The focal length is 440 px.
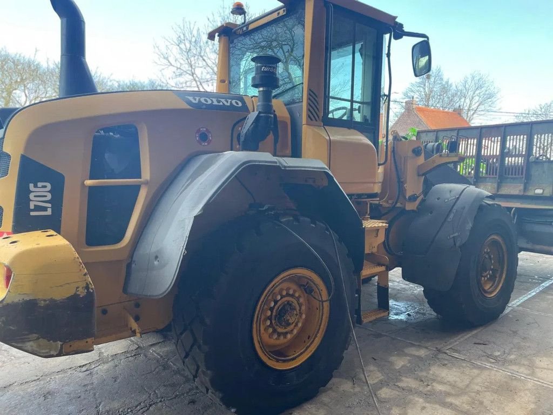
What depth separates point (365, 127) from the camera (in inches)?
157

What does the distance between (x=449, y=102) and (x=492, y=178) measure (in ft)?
108

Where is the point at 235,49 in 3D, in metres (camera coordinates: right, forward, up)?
(-0.41, 4.40, 1.57)

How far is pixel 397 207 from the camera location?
4.68m

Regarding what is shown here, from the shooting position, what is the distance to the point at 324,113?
359 cm

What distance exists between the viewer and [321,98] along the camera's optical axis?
3.53 meters

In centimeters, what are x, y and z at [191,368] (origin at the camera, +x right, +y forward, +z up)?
(-51, 265, -96)

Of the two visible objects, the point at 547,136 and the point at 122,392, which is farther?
the point at 547,136

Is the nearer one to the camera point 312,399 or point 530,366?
point 312,399

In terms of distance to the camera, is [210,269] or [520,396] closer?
[210,269]

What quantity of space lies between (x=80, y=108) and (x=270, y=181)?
129 cm

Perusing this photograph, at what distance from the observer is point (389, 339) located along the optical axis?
423 centimetres

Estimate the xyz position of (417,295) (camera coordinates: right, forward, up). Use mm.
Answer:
(1868, 5859, -1172)

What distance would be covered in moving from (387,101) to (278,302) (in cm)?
233

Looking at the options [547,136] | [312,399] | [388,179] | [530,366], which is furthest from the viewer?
[547,136]

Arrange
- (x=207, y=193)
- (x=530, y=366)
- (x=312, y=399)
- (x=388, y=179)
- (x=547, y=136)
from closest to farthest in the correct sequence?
(x=207, y=193)
(x=312, y=399)
(x=530, y=366)
(x=388, y=179)
(x=547, y=136)

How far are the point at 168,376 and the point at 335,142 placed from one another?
2265 millimetres

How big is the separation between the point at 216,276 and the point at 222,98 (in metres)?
1.33

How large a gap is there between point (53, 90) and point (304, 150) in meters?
21.8

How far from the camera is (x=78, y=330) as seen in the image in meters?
2.19

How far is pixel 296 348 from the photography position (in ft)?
9.88

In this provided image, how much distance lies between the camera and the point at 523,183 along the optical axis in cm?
689

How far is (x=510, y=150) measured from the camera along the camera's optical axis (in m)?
7.10
